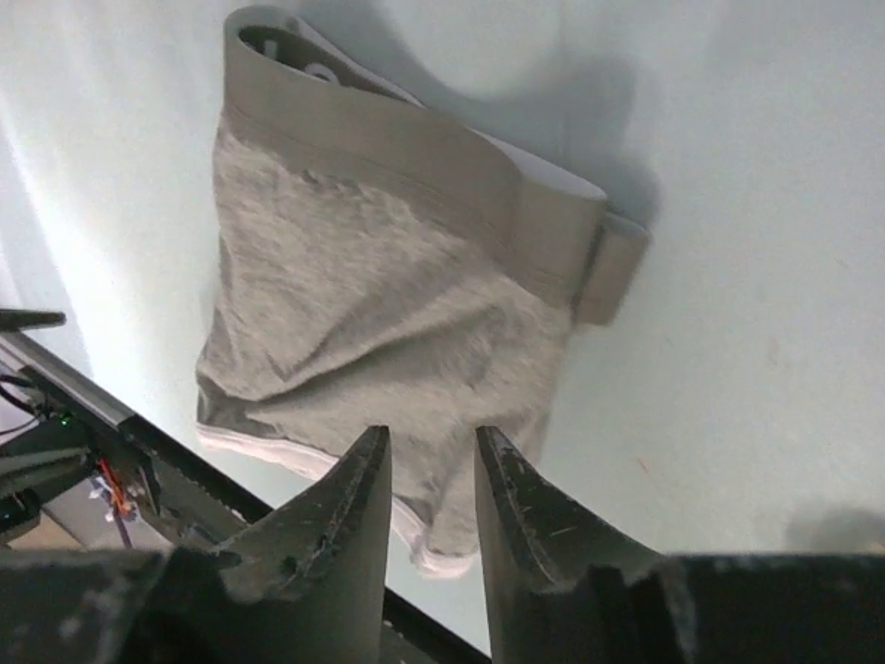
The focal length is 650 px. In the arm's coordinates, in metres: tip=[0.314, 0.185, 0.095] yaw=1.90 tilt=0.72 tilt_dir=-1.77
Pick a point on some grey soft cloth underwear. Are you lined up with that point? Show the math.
Grey soft cloth underwear: at (423, 253)
Spot straight below the gripper: (566, 327)
Gap right in the picture ≈ -0.056 m
Gap up in the picture ≈ 0.010 m
Picture right, in the arm's axes = (cos(yaw), sin(yaw)) = (cos(1.90), sin(1.90)) = (-0.323, 0.946)
Picture up, in the arm's axes = (-sin(yaw), cos(yaw)) = (-0.946, -0.323)
Move = gap right * picture right + gap up * picture up = -0.056 * (-0.323, 0.946) + 0.010 * (-0.946, -0.323) = (0.009, -0.056) m
Target = tip + move = (0.314, 0.185) + (0.009, -0.056) = (0.323, 0.129) m
Length of the move = sqrt(0.009^2 + (-0.056)^2) = 0.057 m
Lined up (within 0.02 m)? 0.057 >= 0.02, so no
